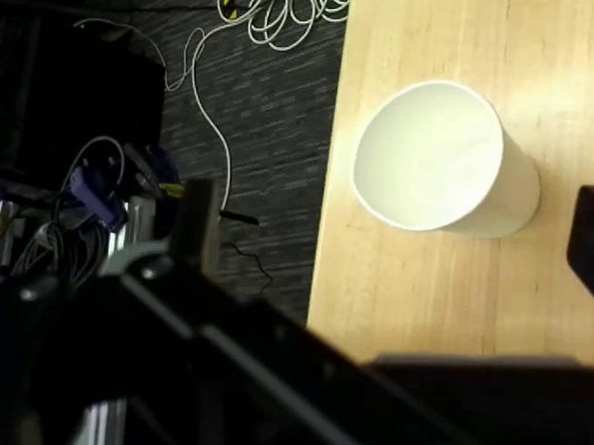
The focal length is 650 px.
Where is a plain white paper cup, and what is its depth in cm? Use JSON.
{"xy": [445, 177], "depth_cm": 33.2}
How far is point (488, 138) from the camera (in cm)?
31.4
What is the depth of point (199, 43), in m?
2.308
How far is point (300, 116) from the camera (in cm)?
191.4
